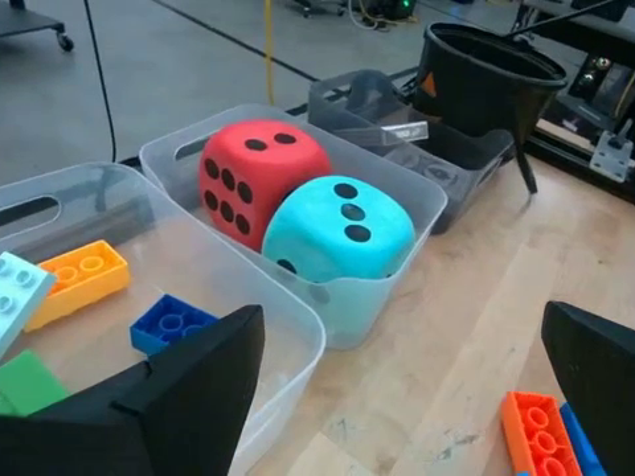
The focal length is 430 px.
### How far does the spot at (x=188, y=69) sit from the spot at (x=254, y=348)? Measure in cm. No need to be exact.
280 centimetres

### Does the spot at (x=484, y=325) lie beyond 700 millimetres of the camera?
no

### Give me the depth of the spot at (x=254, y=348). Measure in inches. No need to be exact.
Maybe 4 inches.

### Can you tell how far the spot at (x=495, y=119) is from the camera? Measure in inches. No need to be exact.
Roughly 18 inches from the viewpoint.

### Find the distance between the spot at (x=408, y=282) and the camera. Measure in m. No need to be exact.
The depth is 0.36 metres.

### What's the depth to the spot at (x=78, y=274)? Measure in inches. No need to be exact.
The camera is 11 inches from the spot at (x=78, y=274).

